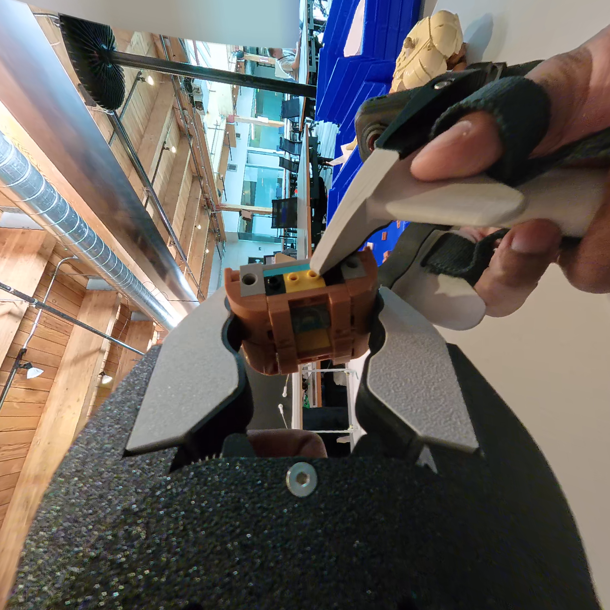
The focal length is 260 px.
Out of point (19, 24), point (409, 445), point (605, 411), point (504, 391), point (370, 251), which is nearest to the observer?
point (409, 445)

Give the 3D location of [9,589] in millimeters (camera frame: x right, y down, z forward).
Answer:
(-2646, 2547, 2289)

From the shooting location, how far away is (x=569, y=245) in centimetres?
10.9

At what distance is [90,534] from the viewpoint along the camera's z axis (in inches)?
1.80

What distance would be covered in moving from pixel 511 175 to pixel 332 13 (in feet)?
3.16

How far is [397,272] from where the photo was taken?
0.15 m

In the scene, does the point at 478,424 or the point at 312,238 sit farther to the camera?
the point at 312,238

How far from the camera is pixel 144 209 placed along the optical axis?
263.5 centimetres

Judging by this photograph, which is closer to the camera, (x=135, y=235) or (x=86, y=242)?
(x=86, y=242)

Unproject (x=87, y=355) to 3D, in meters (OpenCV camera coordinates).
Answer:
(-2.647, 0.610, 3.119)

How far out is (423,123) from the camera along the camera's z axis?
104 mm

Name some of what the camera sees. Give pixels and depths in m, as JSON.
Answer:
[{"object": "white table", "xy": [528, 412], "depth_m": 0.230}, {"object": "brown lego build", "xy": [307, 297], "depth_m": 0.098}]

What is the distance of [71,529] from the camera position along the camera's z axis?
4.7 centimetres

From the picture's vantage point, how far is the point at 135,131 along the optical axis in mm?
4287

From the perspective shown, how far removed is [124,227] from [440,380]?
3.62 m

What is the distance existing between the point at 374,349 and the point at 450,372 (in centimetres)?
2.8

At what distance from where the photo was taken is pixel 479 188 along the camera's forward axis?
8.8 cm

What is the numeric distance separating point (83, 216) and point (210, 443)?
11.306ft
